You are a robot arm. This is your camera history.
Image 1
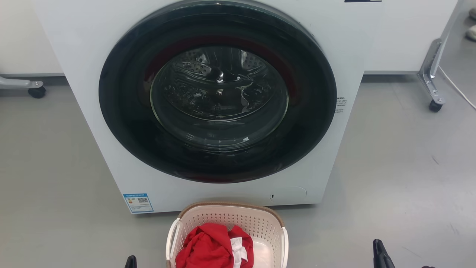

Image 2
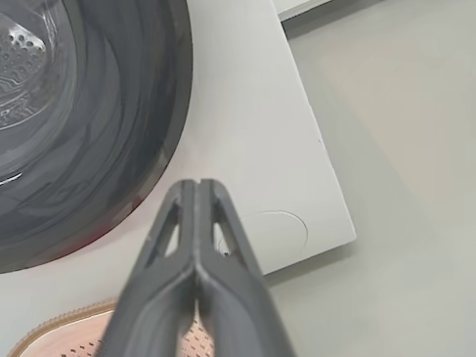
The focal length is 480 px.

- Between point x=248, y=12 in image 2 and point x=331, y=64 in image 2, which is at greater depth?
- point x=331, y=64 in image 2
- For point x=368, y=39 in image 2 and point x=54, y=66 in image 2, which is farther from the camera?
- point x=368, y=39 in image 2
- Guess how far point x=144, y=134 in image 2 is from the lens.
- approximately 17.6 inches
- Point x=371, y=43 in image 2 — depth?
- approximately 41.2 inches
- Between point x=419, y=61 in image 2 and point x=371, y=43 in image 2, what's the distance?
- approximately 5.6 inches
